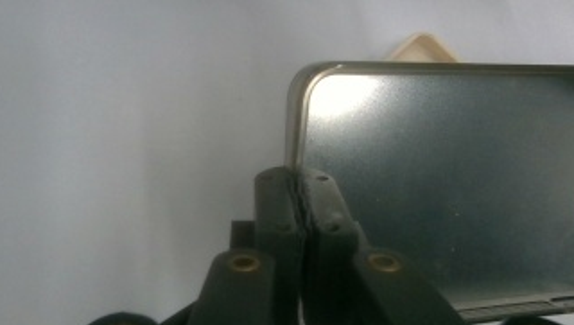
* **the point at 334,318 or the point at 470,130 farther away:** the point at 470,130
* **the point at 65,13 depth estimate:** 7.8 inches
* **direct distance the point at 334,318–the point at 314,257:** 0.5 inches
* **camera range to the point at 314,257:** 3.0 inches
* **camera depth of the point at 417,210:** 4.8 inches
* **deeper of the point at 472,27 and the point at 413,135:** the point at 472,27
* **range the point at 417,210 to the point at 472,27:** 9.1 inches
